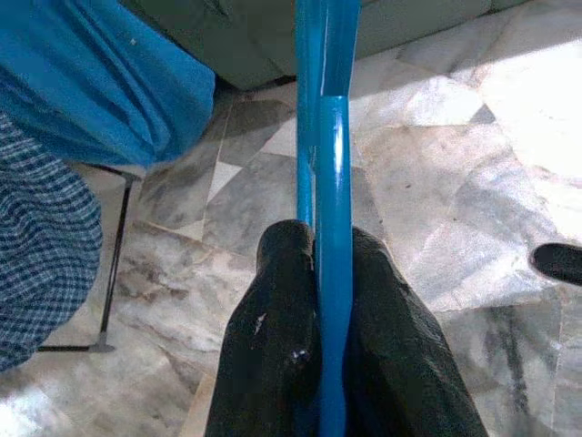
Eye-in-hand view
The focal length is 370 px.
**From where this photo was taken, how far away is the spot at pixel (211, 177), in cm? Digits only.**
106.5

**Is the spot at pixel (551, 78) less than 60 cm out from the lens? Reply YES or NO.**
NO.

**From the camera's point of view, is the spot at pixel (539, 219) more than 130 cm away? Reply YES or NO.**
NO.

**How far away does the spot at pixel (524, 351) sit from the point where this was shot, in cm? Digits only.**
63.2

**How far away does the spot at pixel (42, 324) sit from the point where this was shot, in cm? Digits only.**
58.8

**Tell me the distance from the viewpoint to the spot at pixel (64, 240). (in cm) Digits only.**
56.3

